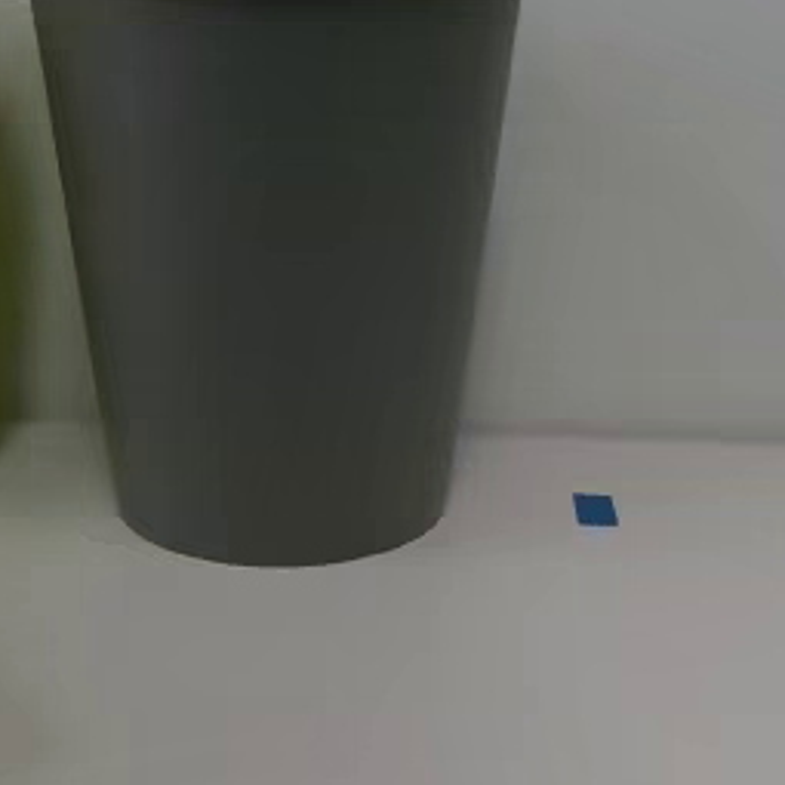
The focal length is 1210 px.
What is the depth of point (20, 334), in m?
0.660
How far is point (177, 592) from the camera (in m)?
0.487
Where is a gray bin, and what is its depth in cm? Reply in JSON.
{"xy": [281, 253], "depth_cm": 44.9}
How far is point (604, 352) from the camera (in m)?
0.659
